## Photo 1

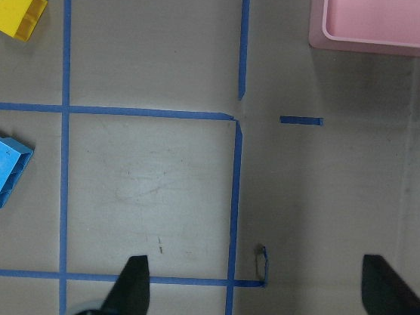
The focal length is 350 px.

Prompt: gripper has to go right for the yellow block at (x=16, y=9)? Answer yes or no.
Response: no

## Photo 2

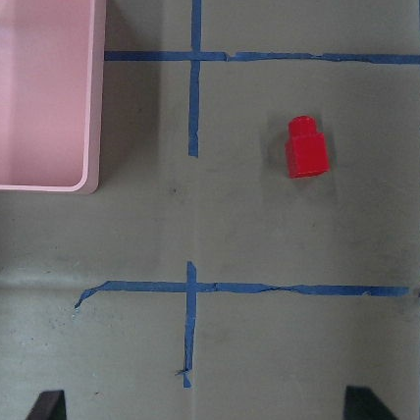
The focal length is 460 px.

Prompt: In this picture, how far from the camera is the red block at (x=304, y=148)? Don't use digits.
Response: forty-four centimetres

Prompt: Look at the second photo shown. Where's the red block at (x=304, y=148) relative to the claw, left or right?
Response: right

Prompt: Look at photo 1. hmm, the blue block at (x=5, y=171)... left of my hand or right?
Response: left

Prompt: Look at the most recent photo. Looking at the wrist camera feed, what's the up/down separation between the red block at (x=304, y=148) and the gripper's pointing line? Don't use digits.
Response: eleven centimetres up

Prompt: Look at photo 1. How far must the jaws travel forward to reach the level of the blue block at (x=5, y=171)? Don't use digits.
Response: twenty-nine centimetres

